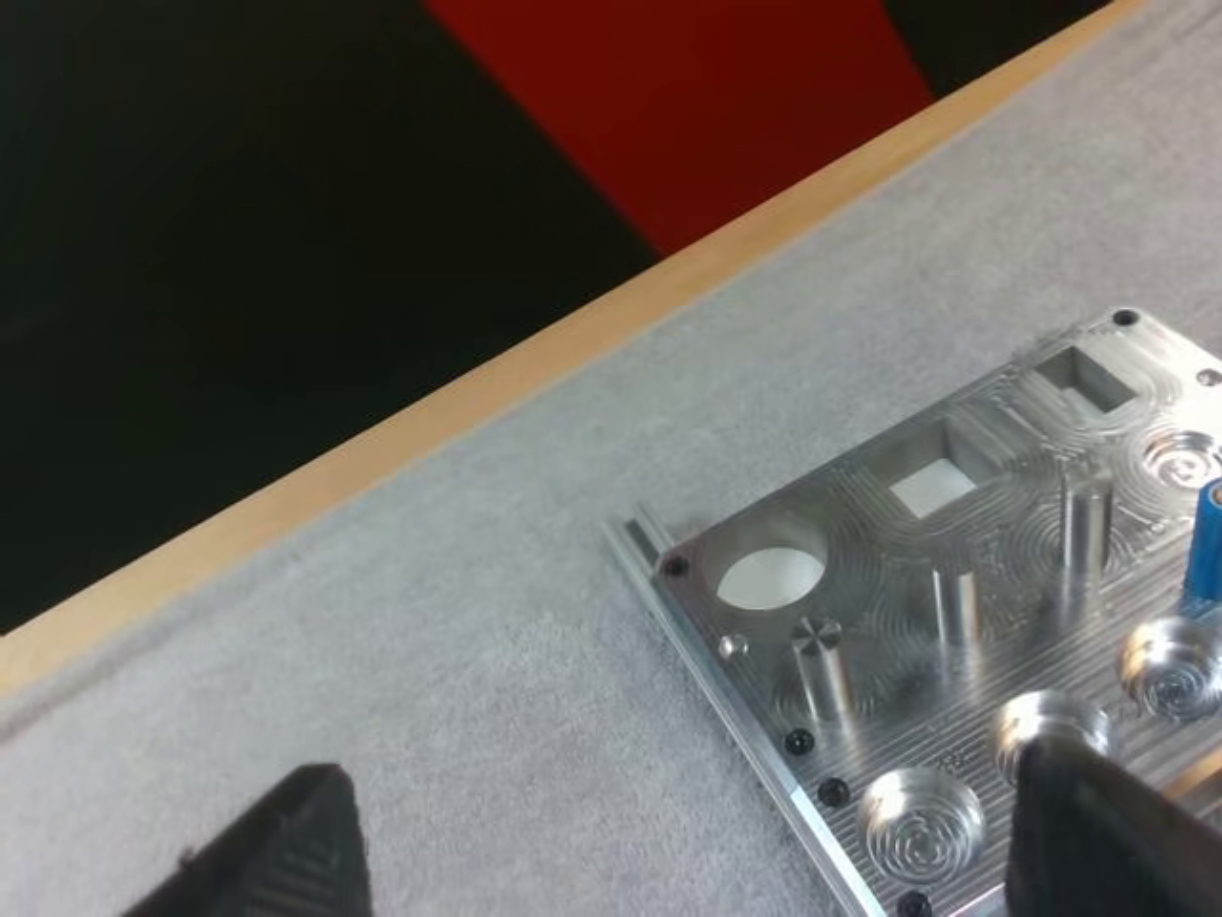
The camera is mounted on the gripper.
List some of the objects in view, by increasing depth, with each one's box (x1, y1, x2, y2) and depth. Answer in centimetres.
- silver metal peg: [792, 617, 853, 720]; 38.8 cm
- silver metal peg: [932, 565, 983, 646]; 39.6 cm
- silver metal peg: [1062, 462, 1113, 577]; 39.9 cm
- metal plate with holes: [609, 309, 1222, 915]; 43.2 cm

